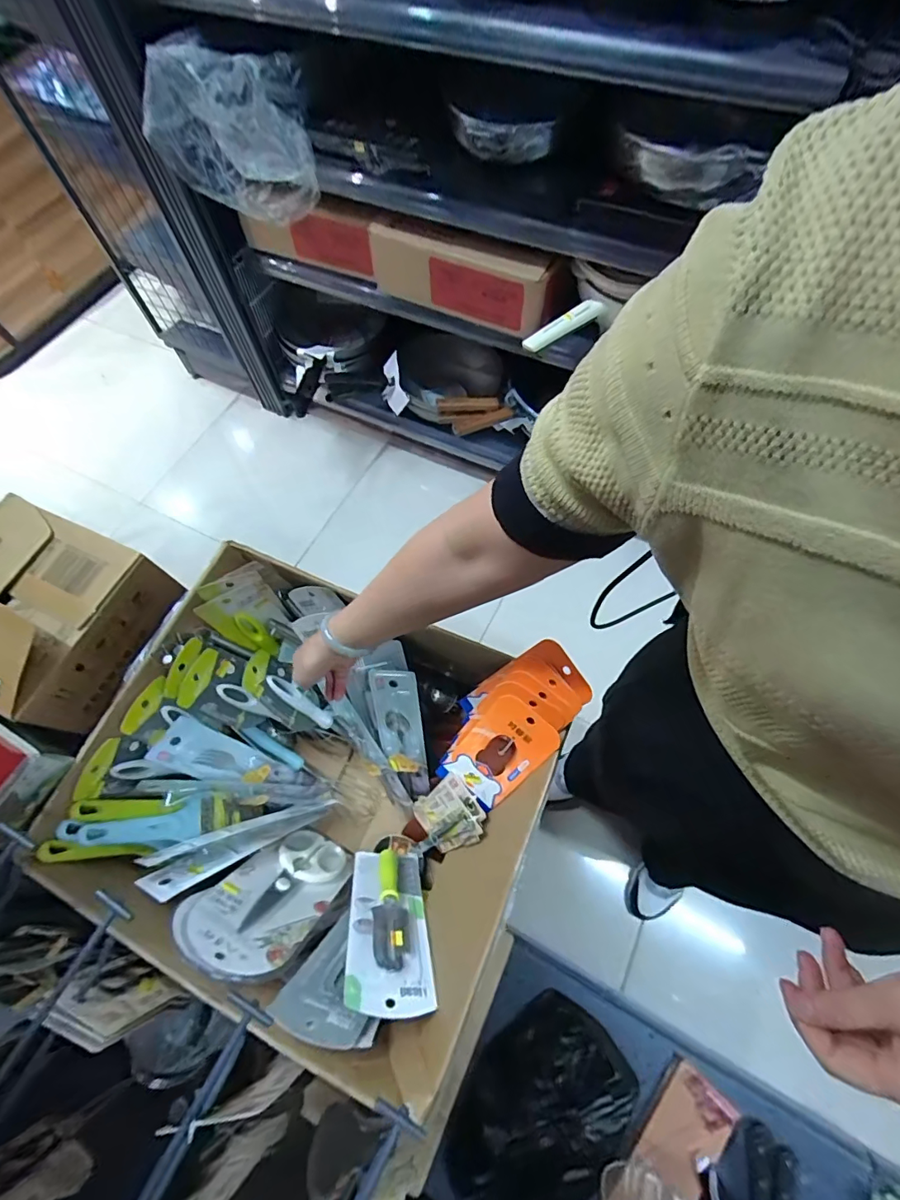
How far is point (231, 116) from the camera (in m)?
1.01
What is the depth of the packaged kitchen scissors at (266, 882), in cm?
60.6
